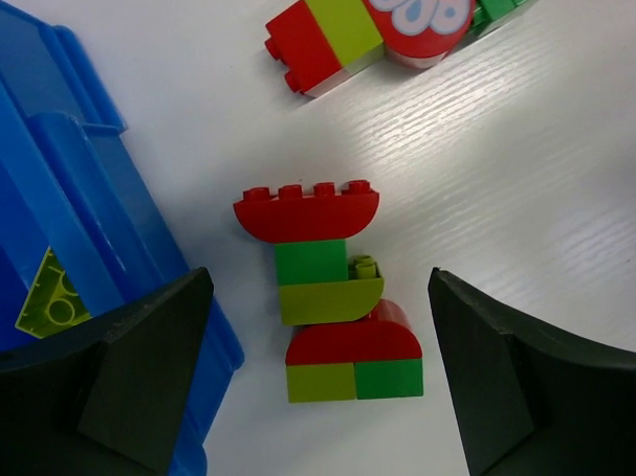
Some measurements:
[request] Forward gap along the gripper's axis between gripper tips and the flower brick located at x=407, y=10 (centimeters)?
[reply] I'd say 8 cm.
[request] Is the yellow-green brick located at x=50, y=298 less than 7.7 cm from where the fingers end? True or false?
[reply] False.
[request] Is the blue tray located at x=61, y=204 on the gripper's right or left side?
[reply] Going by the photo, left.
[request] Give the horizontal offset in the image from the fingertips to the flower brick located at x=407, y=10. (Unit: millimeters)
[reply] Looks like 35 mm to the right.
